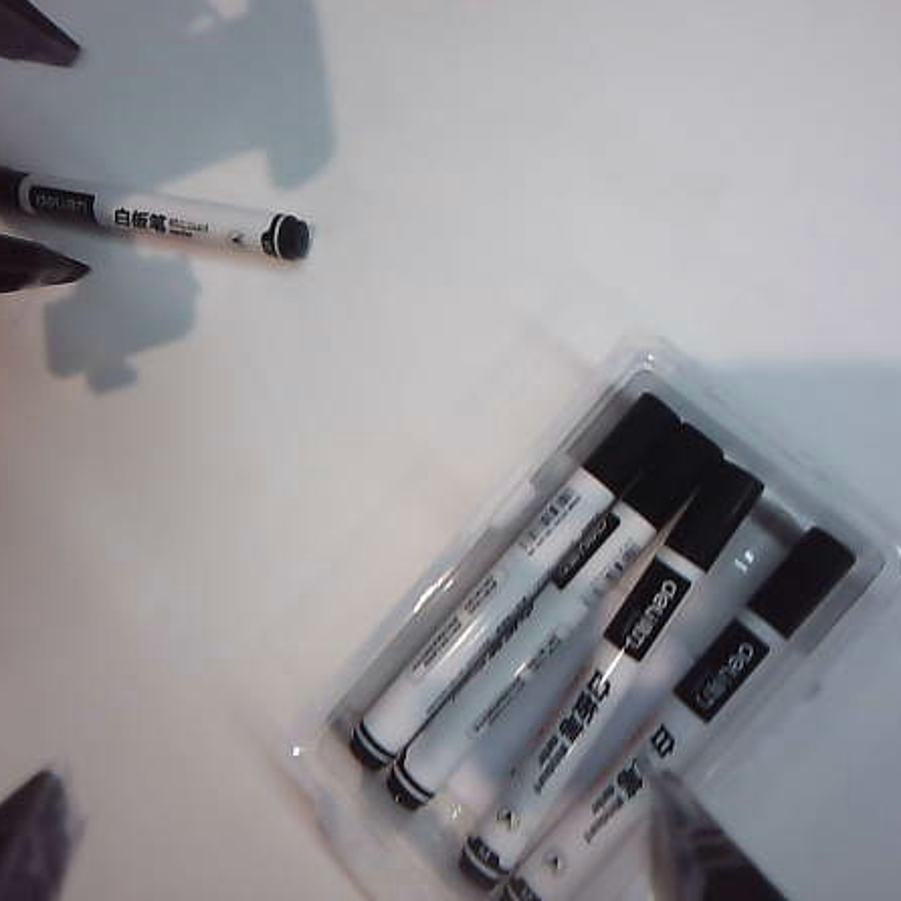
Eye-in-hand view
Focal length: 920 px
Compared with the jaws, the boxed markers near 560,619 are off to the right.
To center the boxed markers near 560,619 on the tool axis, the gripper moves 1.7 inches to the right and 4.5 inches down.
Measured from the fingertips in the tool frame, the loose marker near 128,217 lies 4.3 inches to the left, 1.3 inches down and 10.2 inches forward.
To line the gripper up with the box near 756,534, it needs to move 4.0 inches to the right.
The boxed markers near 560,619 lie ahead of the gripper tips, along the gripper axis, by 5.6 inches.
